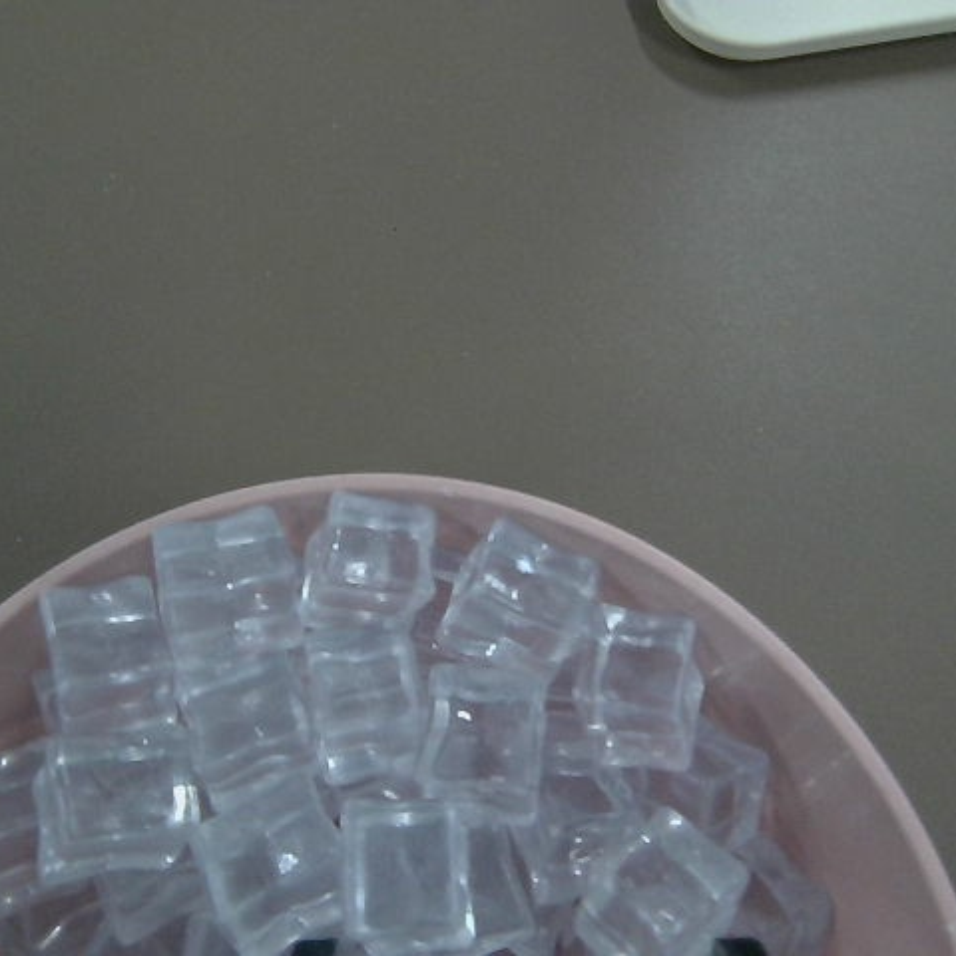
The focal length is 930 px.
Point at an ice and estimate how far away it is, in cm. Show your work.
Position in the image: (640, 688)
Endpoints: (629, 766), (649, 614)
Span in the image = √((649 − 629)² + (766 − 614)²) = 153 px
True span ≈ 2.9 cm
Depth = focal length × true span / span in the image = 930 × 2.9 / 153 = 17.6 cm
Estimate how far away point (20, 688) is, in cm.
17.7
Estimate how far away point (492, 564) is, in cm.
17.7
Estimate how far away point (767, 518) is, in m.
0.274
